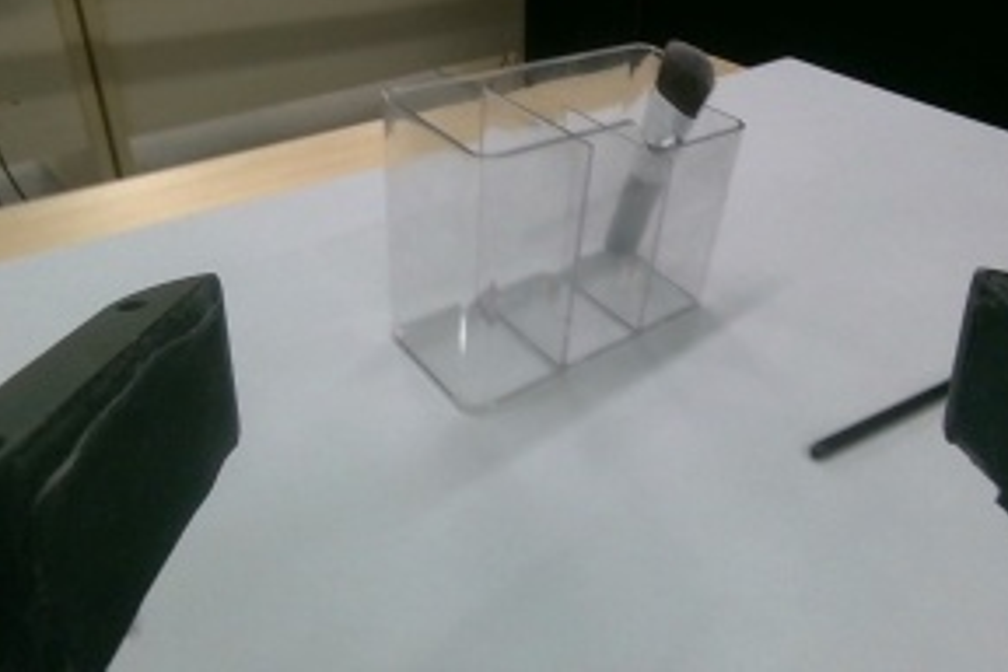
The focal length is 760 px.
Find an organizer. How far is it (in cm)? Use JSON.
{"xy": [561, 215], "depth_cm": 24.6}
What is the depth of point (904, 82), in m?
1.065
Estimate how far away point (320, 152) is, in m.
0.487
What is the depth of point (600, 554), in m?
0.224
